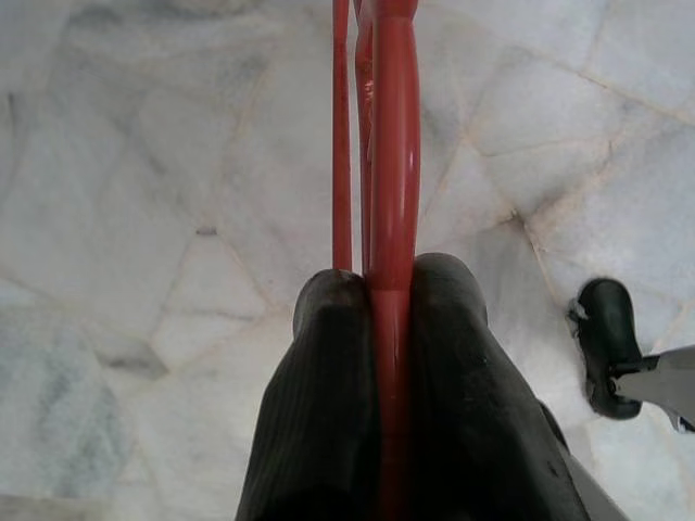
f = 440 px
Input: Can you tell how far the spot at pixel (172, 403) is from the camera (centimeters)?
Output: The z-distance from the camera to the spot at pixel (172, 403) is 67.9 centimeters.
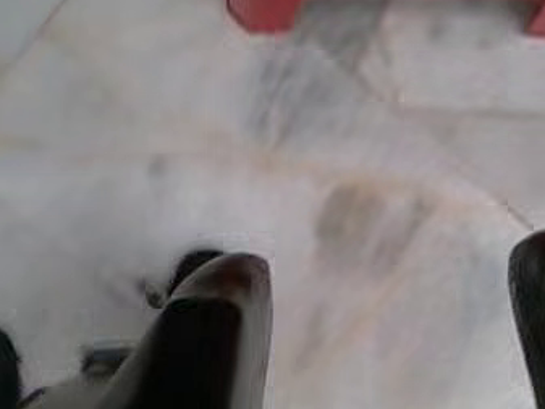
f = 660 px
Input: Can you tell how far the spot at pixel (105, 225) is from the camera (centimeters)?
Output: The z-distance from the camera to the spot at pixel (105, 225) is 63.1 centimeters.
